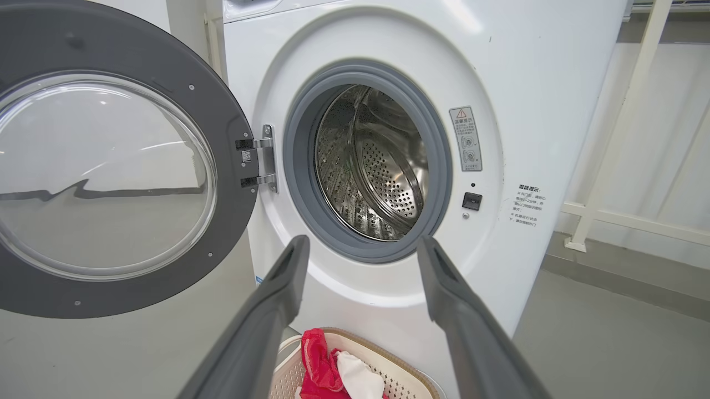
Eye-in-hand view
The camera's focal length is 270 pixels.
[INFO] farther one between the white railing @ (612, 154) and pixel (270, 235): the white railing @ (612, 154)
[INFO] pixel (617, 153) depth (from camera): 91.4cm
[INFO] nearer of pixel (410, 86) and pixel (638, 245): pixel (410, 86)
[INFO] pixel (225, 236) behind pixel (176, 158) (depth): 11.4cm
